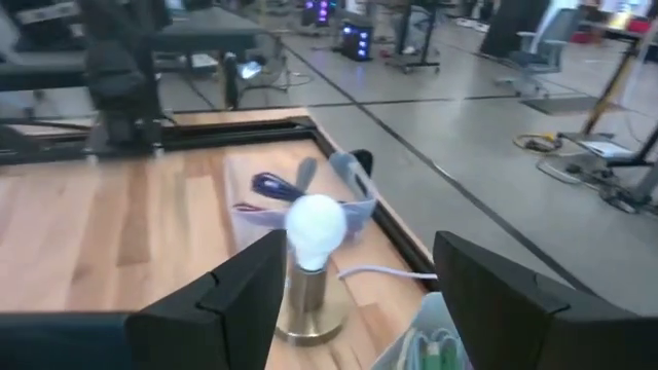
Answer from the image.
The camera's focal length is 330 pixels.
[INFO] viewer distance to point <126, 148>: 60 centimetres
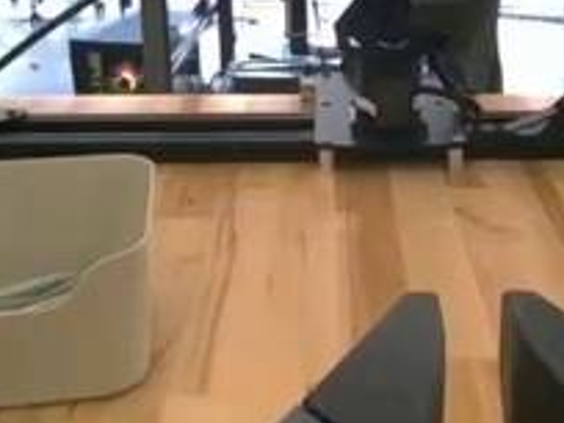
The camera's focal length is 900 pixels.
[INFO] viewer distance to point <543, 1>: 391 centimetres
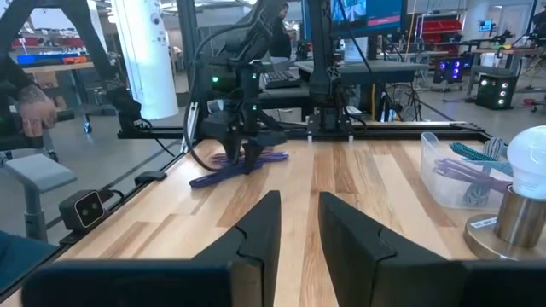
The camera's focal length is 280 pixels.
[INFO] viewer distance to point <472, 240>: 34 centimetres
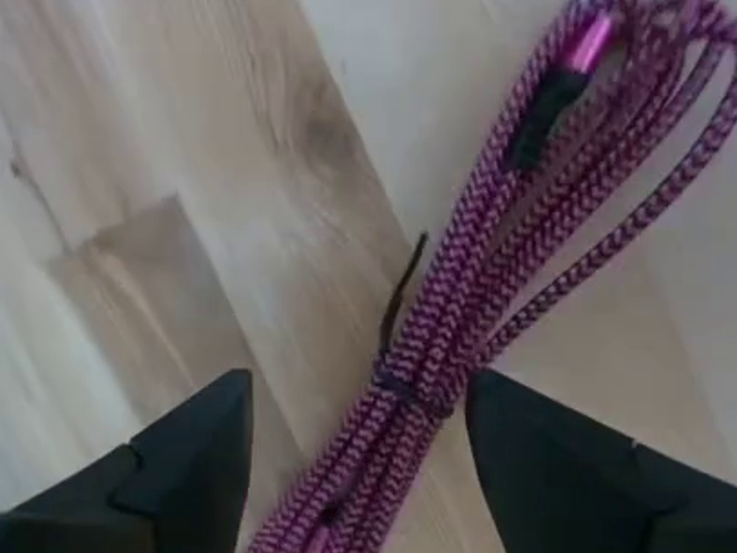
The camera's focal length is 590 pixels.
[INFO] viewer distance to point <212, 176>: 14 centimetres
